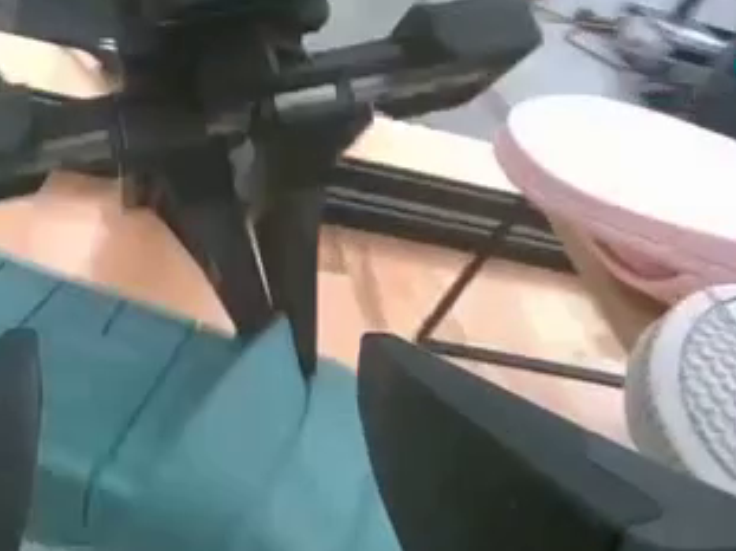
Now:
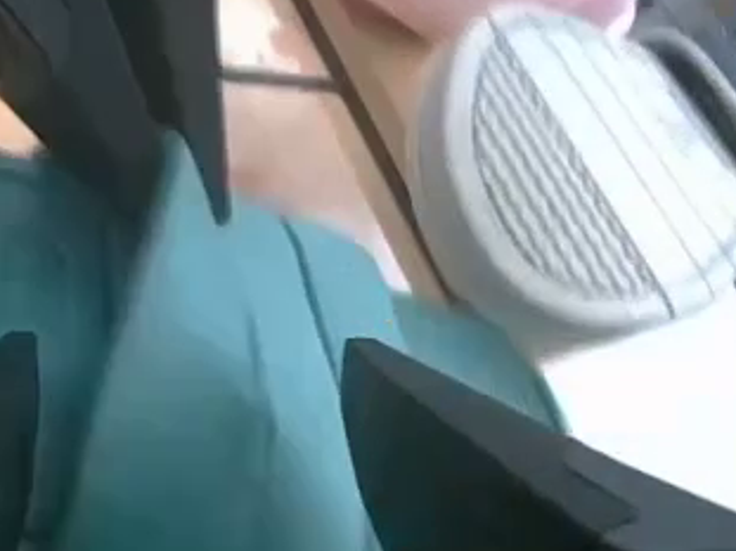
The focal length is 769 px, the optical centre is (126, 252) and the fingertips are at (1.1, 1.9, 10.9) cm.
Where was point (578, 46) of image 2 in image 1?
out of view
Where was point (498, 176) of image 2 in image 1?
[702, 408]
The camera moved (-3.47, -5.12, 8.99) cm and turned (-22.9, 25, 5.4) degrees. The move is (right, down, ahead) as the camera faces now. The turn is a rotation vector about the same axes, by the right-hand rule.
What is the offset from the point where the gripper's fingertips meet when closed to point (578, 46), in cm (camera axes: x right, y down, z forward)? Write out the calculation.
Same point in image 1: out of view, so can't triangulate
Depth by eye ≈ 24.8 cm
Right of the camera ≈ 14.8 cm
Down from the camera ≈ -6.7 cm
Offset = (right, down, depth) - fingertips = (14.8, -6.7, 24.8) - (1.1, 1.9, 10.9) = (13.7, -8.6, 13.9) cm
Between the fingers? no
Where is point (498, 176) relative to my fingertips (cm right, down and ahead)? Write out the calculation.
Same point in image 1: (702, 408)
Lens distortion: small
Without the rotation = (702, 408) rotated by (22.9, -25, -5.4) degrees = (285, 61)
Shift in x = 285 - 498 = -213 px
Pixels from centre = 285 - 126 = 159 px
Depth = (focal length * move right - pixels from centre * move ahead) / shift = (769 * (-3.47) - 159 * 8.99) / (-213) = (-2668.43 - 1429.41) / (-213) = -4097.84 / (-213) = 19.2 cm
Right of the camera = (x - centre x) * depth / focal length = (498 - 126) * 19.2 / 769 = 9.3 cm
Down from the camera = (y - centre y) * depth / focal length = (176 - 252) * 19.2 / 769 = -1.9 cm
Offset = (right, down, depth) - fingertips = (9.3, -1.9, 19.2) - (1.1, 1.9, 10.9) = (8.2, -3.8, 8.3) cm
Between the fingers? no
